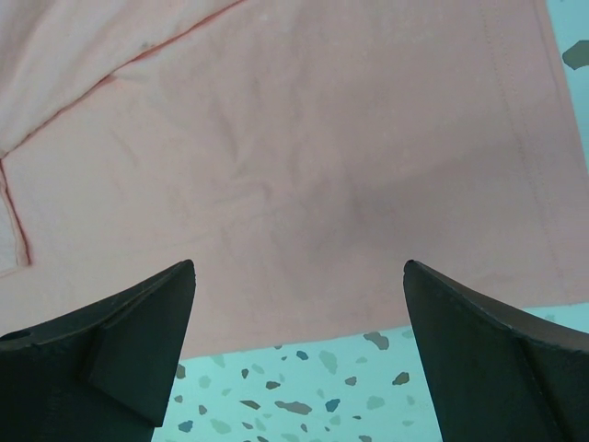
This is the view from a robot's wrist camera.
the pink cloth at pixel (306, 146) approach depth from the fingertips = 11.3 cm
fingertip-to-pink cloth at pixel (306, 146) lateral offset = Right 0.4 cm
